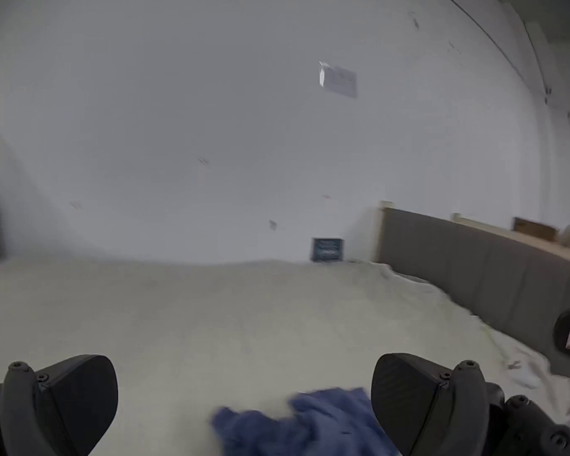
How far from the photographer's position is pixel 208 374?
389 mm

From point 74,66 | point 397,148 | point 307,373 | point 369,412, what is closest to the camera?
point 369,412

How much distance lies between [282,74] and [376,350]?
1.200 m

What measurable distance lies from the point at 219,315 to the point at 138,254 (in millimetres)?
643

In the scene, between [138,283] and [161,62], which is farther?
[161,62]

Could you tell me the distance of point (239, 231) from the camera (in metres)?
1.110

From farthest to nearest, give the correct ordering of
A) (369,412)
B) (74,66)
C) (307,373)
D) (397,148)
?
(397,148) → (74,66) → (307,373) → (369,412)

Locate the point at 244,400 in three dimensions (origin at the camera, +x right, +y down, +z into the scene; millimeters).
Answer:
(-62, 307, 344)

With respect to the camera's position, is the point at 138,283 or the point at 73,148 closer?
the point at 138,283

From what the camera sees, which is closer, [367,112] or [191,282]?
[191,282]

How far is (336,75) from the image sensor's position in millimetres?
1110

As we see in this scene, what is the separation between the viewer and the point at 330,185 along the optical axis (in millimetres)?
1208

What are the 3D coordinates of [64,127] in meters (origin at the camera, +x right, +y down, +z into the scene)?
(-1.049, -0.529, 0.742)

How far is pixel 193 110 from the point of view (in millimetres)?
945

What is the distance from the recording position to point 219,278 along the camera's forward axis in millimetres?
876

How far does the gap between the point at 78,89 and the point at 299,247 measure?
1422 mm

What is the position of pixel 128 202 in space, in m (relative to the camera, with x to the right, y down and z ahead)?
(-0.713, -0.129, 0.926)

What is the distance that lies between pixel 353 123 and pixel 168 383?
1.343 metres

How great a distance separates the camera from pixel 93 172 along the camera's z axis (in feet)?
2.768

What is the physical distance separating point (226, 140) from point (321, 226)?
2.090 feet

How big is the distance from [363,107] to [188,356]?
138.4cm

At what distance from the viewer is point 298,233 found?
120.0cm

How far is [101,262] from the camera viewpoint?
84.9cm
